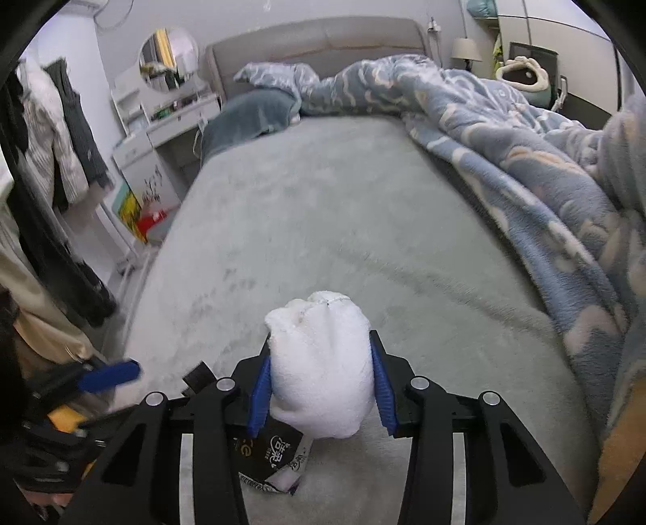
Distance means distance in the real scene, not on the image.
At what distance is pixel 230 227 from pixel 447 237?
11.23 inches

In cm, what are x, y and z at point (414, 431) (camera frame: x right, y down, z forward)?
(2.8, 4.9, 6.1)

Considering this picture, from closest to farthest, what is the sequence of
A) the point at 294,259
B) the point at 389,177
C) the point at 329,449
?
the point at 329,449, the point at 294,259, the point at 389,177

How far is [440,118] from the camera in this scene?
1.117 feet

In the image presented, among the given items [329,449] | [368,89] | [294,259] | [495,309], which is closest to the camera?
[329,449]

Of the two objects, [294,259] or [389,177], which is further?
[389,177]

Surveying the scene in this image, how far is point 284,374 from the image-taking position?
0.302ft

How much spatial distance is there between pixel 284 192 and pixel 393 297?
260mm

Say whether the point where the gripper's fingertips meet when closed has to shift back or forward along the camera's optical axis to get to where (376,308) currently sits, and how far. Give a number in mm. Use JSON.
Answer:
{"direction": "forward", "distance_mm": 67}

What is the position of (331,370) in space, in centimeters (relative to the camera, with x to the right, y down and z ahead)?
(0.3, 3.8, 9.2)

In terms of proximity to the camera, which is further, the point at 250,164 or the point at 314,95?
the point at 314,95

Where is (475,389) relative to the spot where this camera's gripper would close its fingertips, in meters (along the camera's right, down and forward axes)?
(0.102, 0.043, 0.002)

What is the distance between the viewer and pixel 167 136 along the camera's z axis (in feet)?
3.633

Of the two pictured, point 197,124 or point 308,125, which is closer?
point 308,125

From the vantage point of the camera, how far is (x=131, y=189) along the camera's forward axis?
121.8 centimetres

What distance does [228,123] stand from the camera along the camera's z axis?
761mm

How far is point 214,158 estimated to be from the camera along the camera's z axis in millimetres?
692

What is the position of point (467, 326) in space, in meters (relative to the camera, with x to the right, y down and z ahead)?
(0.112, 0.042, 0.165)

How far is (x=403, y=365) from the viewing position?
8.9 centimetres

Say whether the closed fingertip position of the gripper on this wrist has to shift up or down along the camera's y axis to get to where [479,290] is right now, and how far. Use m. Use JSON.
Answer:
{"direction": "up", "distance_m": 0.021}

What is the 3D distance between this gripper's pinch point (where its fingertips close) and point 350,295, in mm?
87

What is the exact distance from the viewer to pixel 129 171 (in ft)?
3.728

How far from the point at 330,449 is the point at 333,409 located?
0.069 metres

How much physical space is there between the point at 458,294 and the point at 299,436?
16.0 centimetres

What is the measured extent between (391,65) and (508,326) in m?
0.796

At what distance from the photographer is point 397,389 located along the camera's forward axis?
0.075m

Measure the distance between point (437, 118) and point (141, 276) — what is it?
137.8 centimetres
